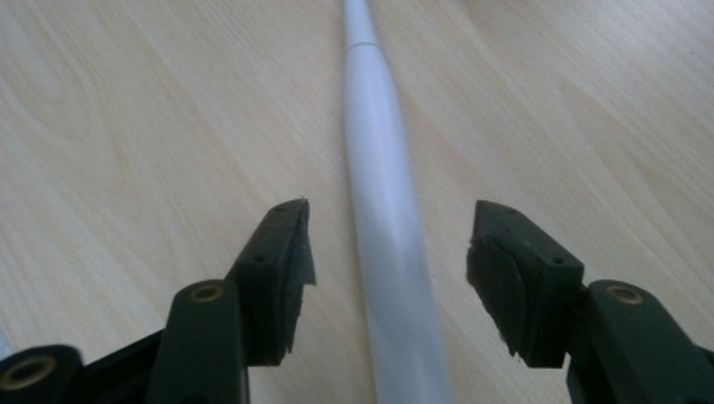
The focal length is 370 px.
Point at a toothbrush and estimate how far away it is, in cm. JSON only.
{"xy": [404, 337], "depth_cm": 13.1}
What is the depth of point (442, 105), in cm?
17.2
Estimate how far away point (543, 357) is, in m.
0.072
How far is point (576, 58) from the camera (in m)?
0.180
